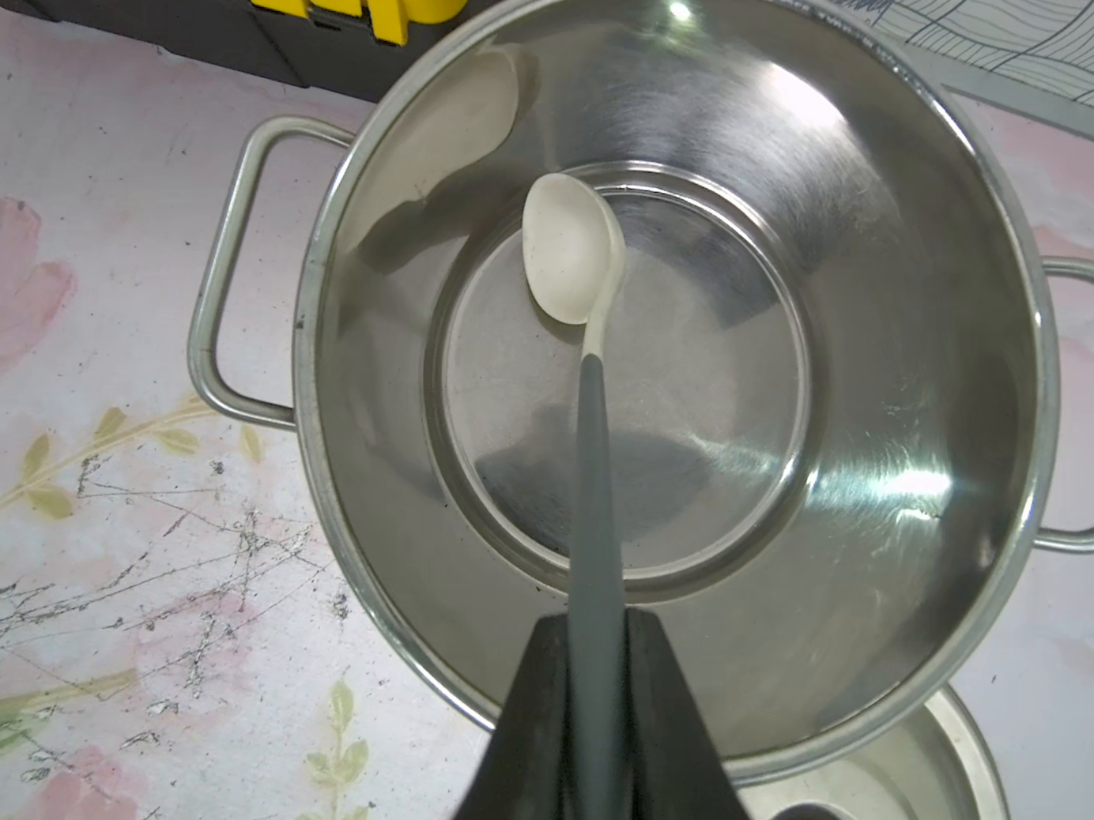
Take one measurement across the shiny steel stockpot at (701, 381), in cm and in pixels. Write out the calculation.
True size ≈ 26.4 cm
Endpoints: (314, 233), (1044, 513)
Size in the image = sqrt((1044 - 314)^2 + (513 - 233)^2) = 782 px
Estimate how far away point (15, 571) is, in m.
0.32
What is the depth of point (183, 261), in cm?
34.4
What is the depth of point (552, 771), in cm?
6.3
